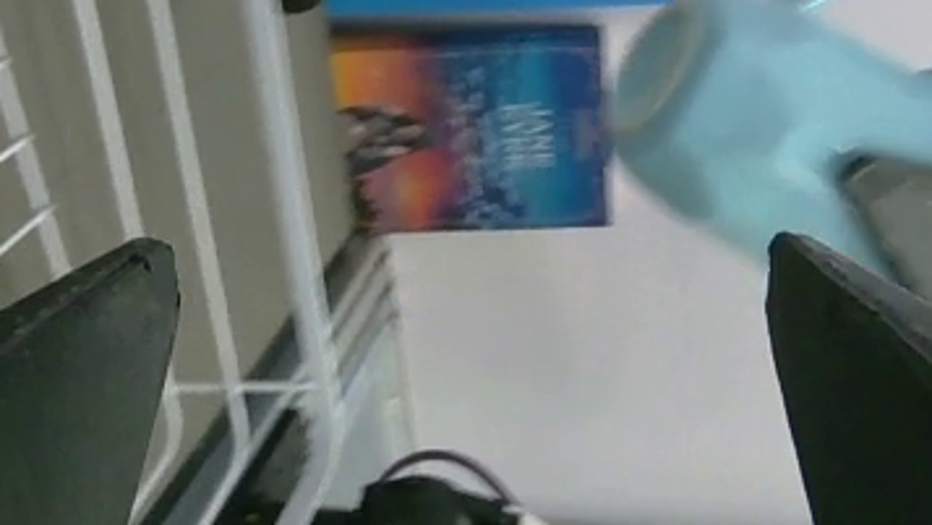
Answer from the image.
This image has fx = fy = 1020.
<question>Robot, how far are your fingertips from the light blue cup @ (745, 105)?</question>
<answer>6.7in</answer>
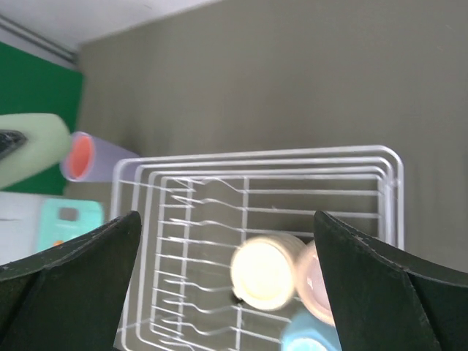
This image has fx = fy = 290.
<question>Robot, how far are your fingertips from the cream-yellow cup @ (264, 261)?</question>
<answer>7.9in</answer>
